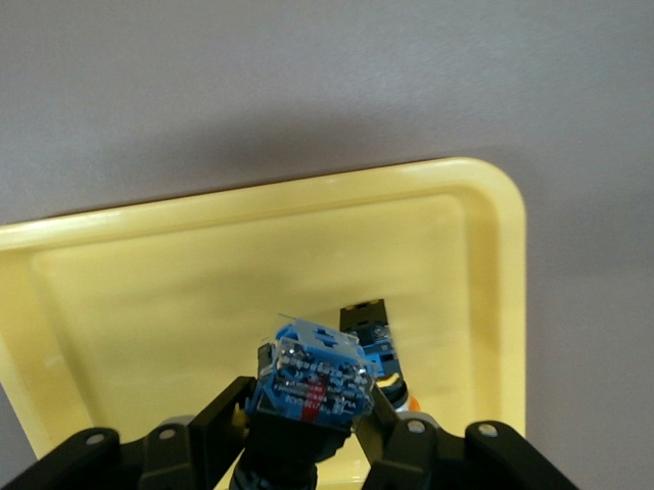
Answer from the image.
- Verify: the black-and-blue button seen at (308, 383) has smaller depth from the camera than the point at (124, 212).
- Yep
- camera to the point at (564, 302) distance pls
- Roughly 24.9 cm.
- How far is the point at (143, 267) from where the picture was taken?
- I'd say 25.6 cm.
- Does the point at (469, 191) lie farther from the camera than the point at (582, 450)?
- Nope
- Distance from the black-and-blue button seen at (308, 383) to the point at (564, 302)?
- About 20.4 cm.
